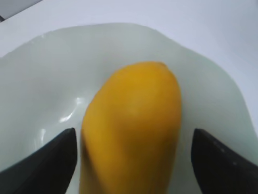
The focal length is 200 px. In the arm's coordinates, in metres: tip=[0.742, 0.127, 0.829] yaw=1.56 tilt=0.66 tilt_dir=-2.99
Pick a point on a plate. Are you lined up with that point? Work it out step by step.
Plate: at (44, 73)
Spot straight below the gripper: (132, 142)
Error right in the image ~ -0.069 m
Error up in the image ~ 0.051 m
Image right, in the arm's axes = (cos(yaw), sin(yaw)) = (cos(1.56), sin(1.56)) = (0.011, 1.000)
Image up, in the arm's axes = (-sin(yaw), cos(yaw)) = (-1.000, 0.011)
Move = error right * image right + error up * image up = -0.069 * (0.011, 1.000) + 0.051 * (-1.000, 0.011) = (-0.052, -0.068) m
New position = tip + move = (0.742, 0.127) + (-0.052, -0.068) = (0.690, 0.059) m
Length of the move = sqrt((-0.052)**2 + (-0.068)**2) = 0.086 m
Lined up (within 0.02 m)? 0.086 >= 0.02, so no
